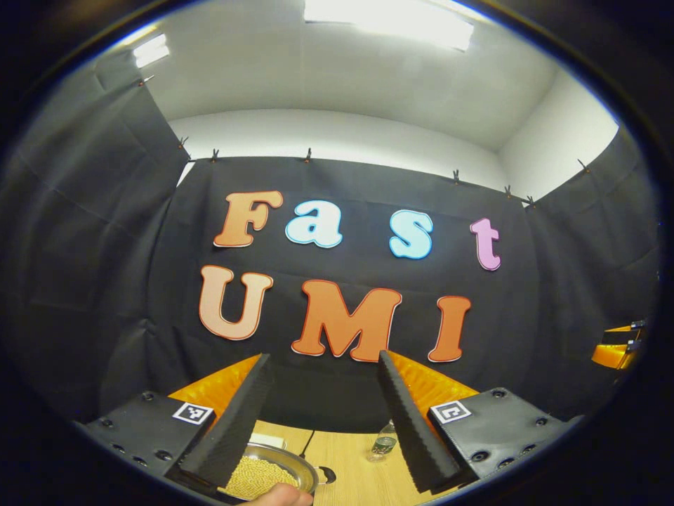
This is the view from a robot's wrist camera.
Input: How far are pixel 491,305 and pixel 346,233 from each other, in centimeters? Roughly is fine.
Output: Around 55 cm, point to point.
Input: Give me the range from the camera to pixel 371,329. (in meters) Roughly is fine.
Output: Around 0.62 m.
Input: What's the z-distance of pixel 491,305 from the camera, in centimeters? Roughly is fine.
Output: Estimated at 57 cm.
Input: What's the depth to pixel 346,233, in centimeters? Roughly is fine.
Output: It's about 74 cm away.
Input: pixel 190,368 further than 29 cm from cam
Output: Yes
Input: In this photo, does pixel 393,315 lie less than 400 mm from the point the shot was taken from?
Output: No
